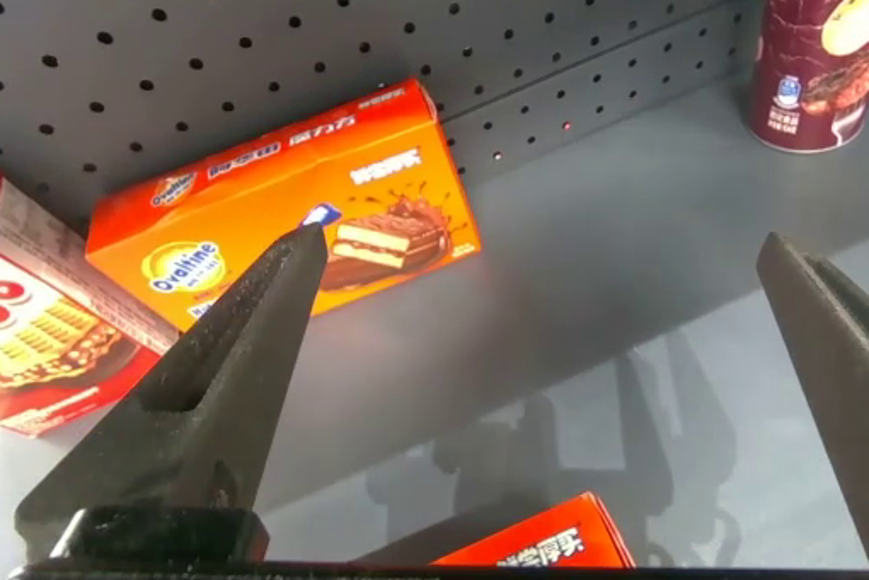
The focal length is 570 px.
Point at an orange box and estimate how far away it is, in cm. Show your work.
Position in the image: (351, 171)
Edges: (124, 288), (452, 163)
Span in pixels = √((452 - 124)² + (288 - 163)²) = 351 px
Real span ≈ 17.4 cm
Depth = focal length · real span / span in pixels = 570 · 17.4 / 351 = 28.3 cm
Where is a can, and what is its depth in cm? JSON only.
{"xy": [835, 14], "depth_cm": 27.0}
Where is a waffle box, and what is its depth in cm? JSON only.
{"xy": [60, 342], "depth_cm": 28.3}
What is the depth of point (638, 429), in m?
0.27
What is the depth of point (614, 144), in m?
0.38
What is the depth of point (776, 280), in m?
0.12
